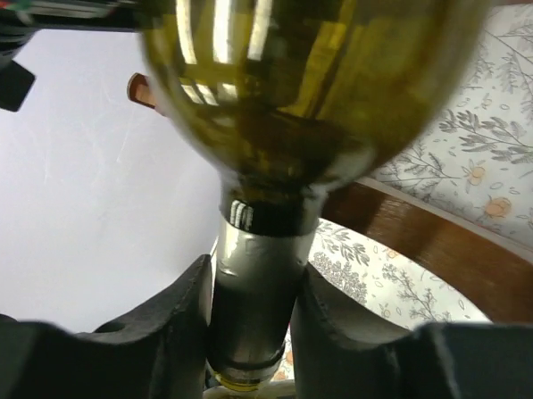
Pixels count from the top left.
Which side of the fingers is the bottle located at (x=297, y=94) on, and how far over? Looks like 1.1 centimetres to the right.
